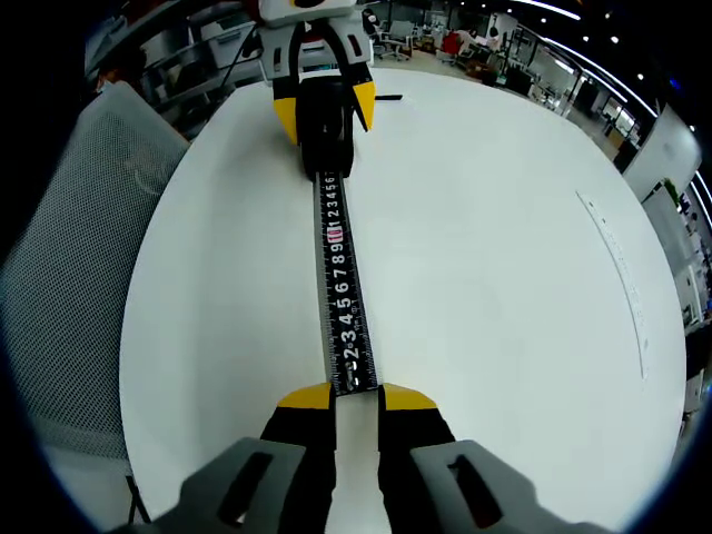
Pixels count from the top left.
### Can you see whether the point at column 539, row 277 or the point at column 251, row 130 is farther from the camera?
the point at column 251, row 130

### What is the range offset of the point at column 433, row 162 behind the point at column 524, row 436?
11.1 centimeters

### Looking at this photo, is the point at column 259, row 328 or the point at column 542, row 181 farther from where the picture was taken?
the point at column 542, row 181

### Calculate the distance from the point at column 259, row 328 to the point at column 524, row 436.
20.0 centimeters

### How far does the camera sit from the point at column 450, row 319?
14.4 centimeters

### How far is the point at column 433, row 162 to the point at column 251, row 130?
23.8 centimeters

